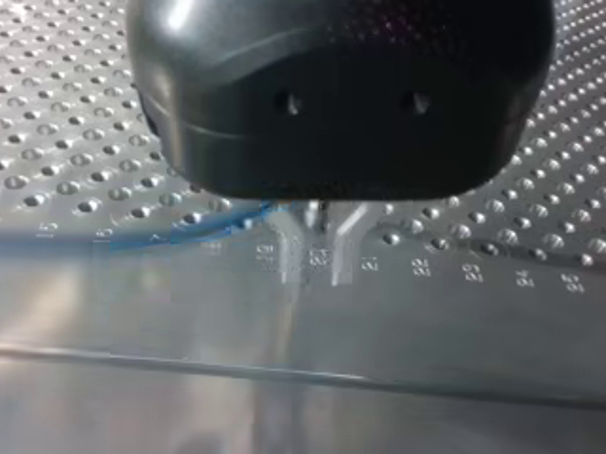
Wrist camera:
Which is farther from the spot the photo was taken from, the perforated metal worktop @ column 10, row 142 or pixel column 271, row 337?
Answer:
The perforated metal worktop @ column 10, row 142
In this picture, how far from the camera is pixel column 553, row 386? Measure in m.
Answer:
About 0.188 m
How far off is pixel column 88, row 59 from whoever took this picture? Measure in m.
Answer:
About 0.308 m
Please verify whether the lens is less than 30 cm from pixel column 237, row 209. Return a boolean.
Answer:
True
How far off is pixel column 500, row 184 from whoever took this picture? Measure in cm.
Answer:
About 27.4 cm
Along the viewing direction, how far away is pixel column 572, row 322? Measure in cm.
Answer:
About 21.1 cm
